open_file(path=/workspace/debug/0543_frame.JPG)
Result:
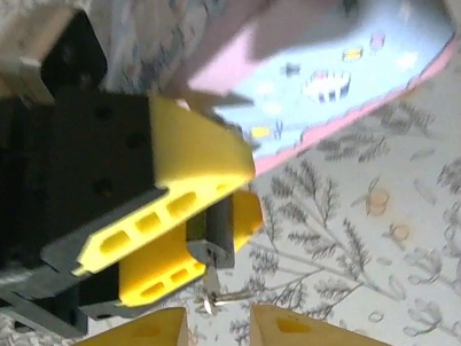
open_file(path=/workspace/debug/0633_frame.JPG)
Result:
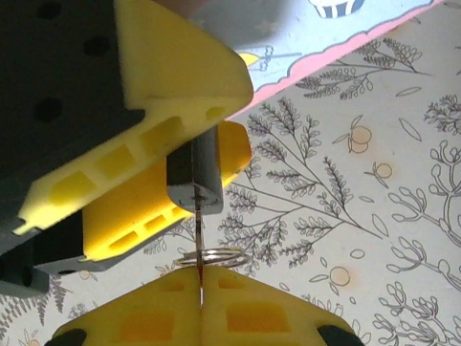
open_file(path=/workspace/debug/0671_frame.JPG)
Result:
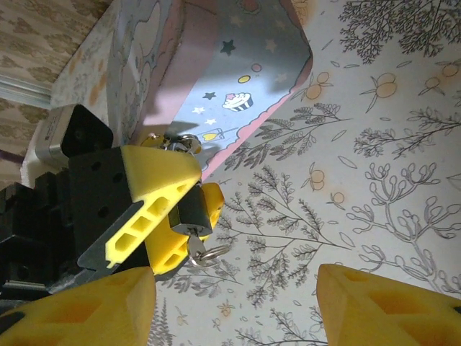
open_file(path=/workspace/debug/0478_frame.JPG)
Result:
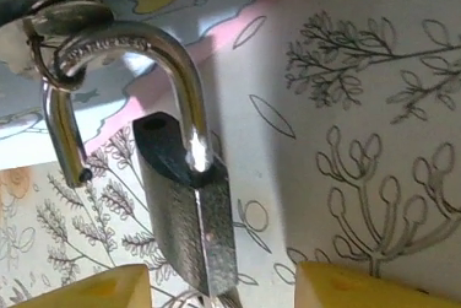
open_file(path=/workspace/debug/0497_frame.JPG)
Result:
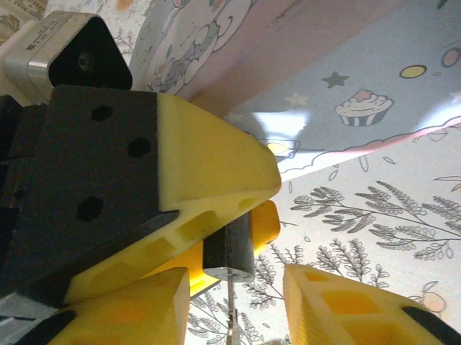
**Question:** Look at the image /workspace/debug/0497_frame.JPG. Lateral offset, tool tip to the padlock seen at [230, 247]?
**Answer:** Left: 0.002 m.

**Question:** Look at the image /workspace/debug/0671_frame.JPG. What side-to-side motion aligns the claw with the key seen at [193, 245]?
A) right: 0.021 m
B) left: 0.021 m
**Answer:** B) left: 0.021 m

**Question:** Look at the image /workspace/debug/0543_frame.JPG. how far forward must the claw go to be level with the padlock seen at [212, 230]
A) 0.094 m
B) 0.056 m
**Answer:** B) 0.056 m

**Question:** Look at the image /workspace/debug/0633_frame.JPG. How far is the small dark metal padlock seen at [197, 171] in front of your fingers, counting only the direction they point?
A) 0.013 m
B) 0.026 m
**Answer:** A) 0.013 m

